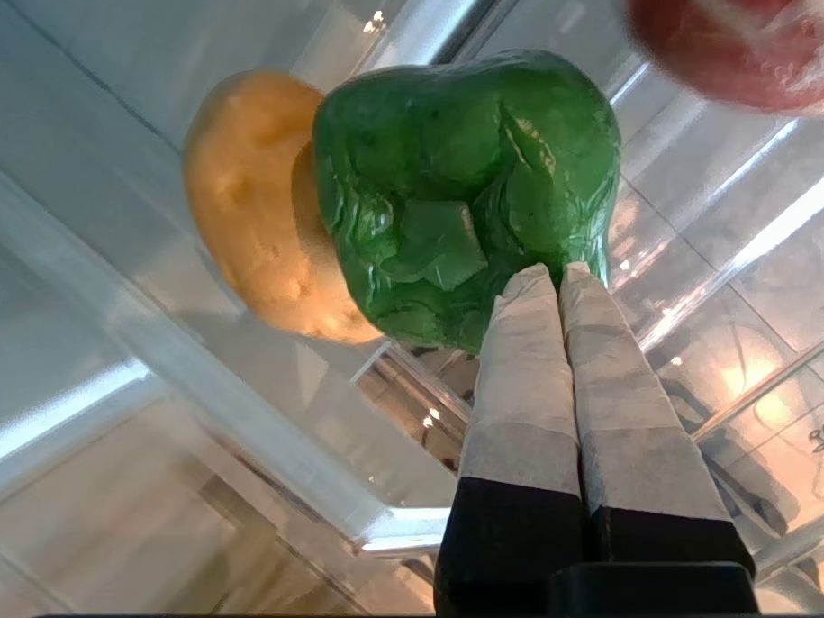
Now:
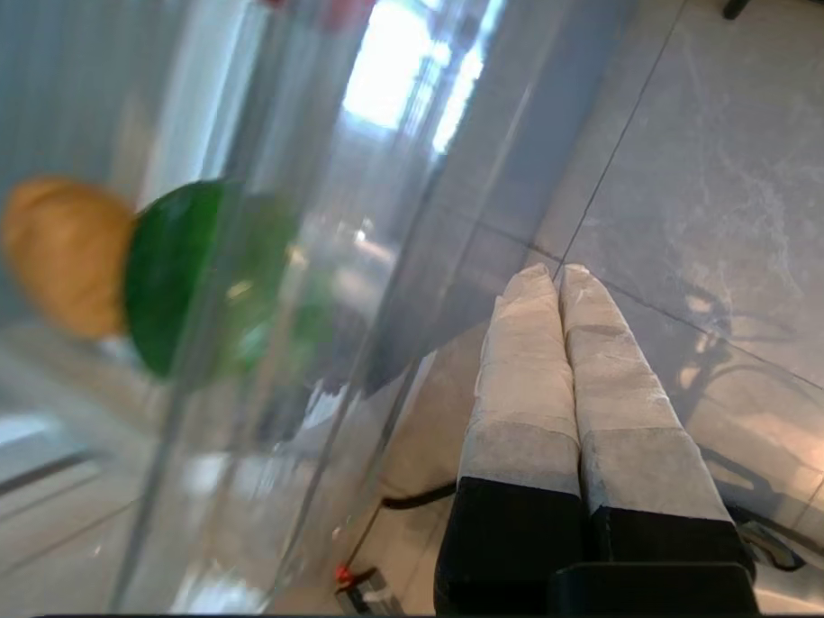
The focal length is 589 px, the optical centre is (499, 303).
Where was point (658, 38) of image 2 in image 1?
out of view
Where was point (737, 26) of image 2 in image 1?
out of view
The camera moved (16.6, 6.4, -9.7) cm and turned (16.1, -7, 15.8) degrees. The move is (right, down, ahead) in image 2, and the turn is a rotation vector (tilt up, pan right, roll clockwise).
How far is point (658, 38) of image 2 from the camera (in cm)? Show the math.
In image 1: out of view, so can't triangulate
Depth by eye ≈ 104.7 cm
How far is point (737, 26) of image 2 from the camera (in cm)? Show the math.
In image 1: out of view, so can't triangulate
Depth by eye ≈ 101.1 cm
